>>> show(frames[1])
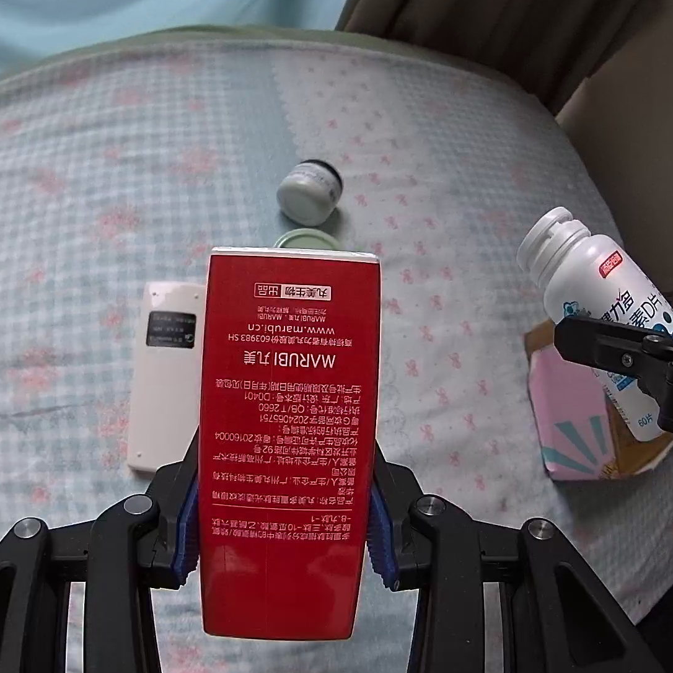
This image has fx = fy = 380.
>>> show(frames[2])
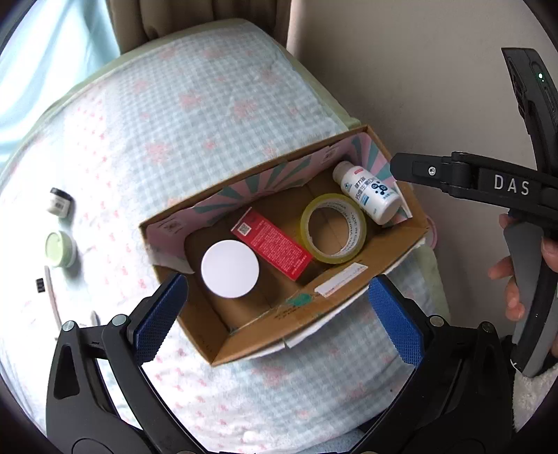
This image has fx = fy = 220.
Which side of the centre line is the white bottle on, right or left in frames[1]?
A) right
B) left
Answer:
A)
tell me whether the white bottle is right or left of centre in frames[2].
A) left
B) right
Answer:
B)
